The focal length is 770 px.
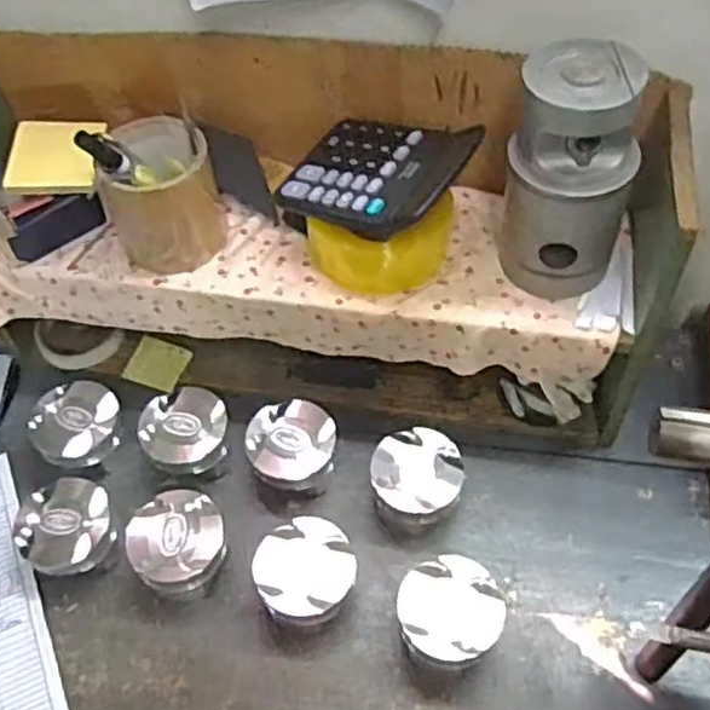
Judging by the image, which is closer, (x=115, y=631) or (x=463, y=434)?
(x=115, y=631)

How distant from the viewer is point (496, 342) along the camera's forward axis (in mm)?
621

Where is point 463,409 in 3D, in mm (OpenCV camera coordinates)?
(105, 53, 736)

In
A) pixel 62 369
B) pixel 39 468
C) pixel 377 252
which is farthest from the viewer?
pixel 62 369

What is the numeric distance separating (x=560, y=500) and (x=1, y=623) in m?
0.49

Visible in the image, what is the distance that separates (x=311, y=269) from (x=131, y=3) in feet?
0.85

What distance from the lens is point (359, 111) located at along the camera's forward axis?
2.205 feet

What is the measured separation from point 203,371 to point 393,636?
31.3 centimetres

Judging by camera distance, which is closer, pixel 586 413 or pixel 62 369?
pixel 586 413

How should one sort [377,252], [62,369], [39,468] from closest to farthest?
1. [377,252]
2. [39,468]
3. [62,369]

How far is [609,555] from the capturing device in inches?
26.09

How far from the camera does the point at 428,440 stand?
0.68 meters

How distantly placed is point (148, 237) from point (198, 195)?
54mm

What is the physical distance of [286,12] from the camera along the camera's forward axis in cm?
61.4

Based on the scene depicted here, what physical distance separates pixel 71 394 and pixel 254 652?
0.947 feet

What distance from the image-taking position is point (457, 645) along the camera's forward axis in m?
0.57

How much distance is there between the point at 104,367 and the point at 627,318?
512mm

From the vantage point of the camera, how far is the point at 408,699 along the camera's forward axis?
23.49 inches

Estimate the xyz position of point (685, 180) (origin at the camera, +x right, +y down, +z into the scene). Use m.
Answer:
(0.224, -0.118, 0.522)

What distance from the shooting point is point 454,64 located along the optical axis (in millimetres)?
623

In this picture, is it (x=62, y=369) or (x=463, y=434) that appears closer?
(x=463, y=434)

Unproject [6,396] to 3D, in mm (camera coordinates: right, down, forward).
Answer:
(-354, 43, 783)

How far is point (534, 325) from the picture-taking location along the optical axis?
0.61 m
